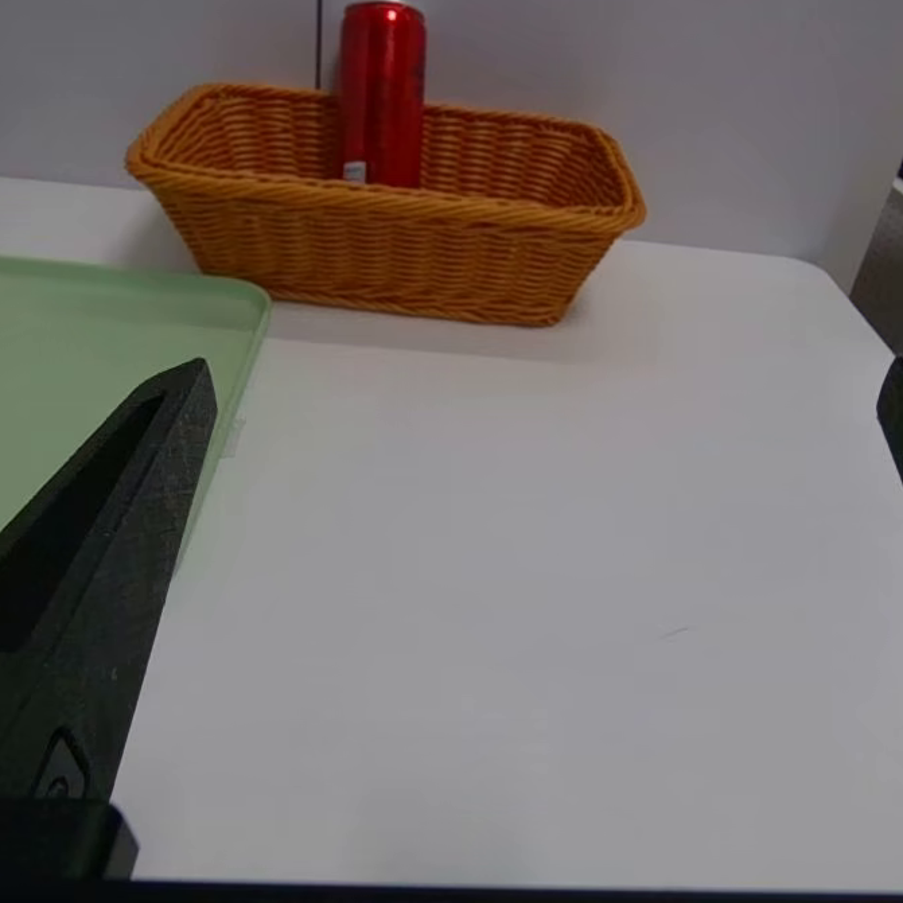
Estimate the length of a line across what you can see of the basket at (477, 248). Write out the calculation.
Physical size ≈ 26.1 cm
Edges: (135, 177), (622, 231)
Size in pixels = √((622 − 135)² + (231 − 177)²) = 490 px
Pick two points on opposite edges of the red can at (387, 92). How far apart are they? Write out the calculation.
Physical size ≈ 5.5 cm
Edges: (338, 90), (423, 94)
Size in pixels = √((423 − 338)² + (94 − 90)²) = 85 px
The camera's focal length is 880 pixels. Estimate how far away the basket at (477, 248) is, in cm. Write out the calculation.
Distance = focal length × physical size / size in pixels = 880 × 26.1 / 490 = 46.9 cm
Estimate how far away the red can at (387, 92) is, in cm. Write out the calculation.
Distance = focal length × physical size / size in pixels = 880 × 5.5 / 85 = 56.9 cm
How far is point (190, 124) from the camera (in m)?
0.56
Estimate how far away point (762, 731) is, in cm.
31.0
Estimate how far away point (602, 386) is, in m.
0.49
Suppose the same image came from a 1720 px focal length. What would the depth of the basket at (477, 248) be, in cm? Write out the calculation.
Distance = focal length × physical size / size in pixels = 1720 × 26.1 / 490 = 91.6 cm
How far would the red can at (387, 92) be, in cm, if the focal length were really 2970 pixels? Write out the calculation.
Distance = focal length × physical size / size in pixels = 2970 × 5.5 / 85 = 192.2 cm
